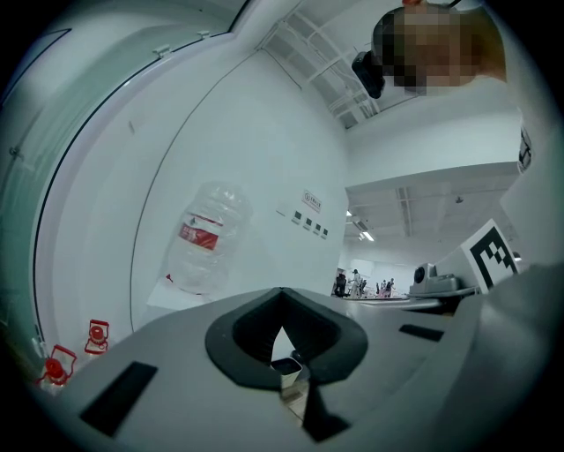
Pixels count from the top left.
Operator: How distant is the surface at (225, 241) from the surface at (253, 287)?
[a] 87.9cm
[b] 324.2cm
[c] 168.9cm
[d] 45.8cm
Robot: d
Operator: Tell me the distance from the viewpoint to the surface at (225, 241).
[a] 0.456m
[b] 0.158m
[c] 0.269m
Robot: a
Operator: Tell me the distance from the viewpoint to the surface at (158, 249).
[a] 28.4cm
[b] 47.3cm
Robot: b
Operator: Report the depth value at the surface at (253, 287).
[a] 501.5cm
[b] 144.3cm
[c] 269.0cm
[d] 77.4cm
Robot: d
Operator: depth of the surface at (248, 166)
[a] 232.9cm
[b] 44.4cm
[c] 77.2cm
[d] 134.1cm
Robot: c
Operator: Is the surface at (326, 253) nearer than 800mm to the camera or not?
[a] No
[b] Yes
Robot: a
